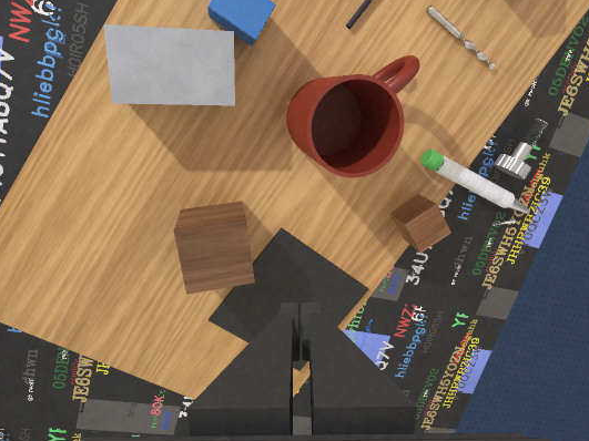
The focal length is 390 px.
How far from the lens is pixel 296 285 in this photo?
36.6 cm

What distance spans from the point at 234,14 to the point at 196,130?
0.093 metres

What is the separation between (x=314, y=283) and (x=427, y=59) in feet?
0.723

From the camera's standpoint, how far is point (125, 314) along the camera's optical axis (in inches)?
13.70

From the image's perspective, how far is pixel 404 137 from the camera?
0.341 metres

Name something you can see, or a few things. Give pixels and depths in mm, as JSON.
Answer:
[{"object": "block", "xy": [170, 65], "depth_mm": 255}, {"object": "marker", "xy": [471, 181], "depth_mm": 348}, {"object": "mug", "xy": [352, 119], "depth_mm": 323}, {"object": "cube", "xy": [214, 247], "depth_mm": 288}, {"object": "tile", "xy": [287, 281], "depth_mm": 363}]

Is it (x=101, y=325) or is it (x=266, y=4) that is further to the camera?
(x=101, y=325)

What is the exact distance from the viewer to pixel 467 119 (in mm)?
346

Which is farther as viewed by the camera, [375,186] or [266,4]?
[375,186]

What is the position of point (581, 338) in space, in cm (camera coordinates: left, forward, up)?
(-130.8, 177.8, -53.7)

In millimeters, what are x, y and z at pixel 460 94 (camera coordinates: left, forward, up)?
(-146, 337, 111)

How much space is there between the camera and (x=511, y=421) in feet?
6.133

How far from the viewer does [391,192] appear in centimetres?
35.5

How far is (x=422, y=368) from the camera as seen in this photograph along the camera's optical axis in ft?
1.410

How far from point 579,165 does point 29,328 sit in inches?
69.91

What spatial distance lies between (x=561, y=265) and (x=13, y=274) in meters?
1.877

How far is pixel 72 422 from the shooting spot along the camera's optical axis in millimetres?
374

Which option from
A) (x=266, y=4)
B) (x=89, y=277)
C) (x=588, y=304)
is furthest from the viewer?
(x=588, y=304)
